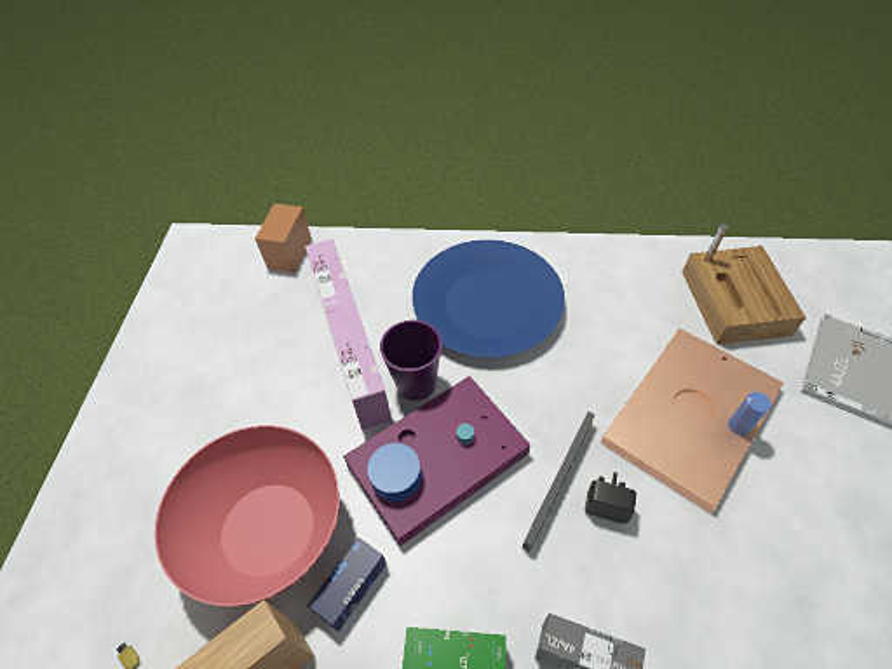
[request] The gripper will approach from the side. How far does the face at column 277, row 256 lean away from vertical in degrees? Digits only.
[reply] 0
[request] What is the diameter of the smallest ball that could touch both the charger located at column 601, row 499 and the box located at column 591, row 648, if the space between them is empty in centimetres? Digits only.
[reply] 11.7
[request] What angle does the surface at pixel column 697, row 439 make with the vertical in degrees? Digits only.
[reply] 90
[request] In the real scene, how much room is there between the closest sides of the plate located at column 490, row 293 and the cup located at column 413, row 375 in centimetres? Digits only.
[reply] 2.6
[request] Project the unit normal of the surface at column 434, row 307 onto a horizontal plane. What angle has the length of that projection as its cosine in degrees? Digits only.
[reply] 66
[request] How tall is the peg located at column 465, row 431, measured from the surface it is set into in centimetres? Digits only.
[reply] 1.4
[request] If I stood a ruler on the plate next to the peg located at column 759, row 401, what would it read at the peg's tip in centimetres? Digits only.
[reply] 5.5
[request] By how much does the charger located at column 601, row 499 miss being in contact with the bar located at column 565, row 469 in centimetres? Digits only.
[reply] 2.7
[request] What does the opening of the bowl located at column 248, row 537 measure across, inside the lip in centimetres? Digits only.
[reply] 17.1
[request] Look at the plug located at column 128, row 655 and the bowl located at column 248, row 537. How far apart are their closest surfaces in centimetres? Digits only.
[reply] 8.5
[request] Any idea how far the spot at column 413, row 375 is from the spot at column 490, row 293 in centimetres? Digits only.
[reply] 20.7
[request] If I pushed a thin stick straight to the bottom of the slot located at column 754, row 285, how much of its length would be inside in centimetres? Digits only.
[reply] 0.3
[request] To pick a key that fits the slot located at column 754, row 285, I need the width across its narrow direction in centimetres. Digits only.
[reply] 2.3
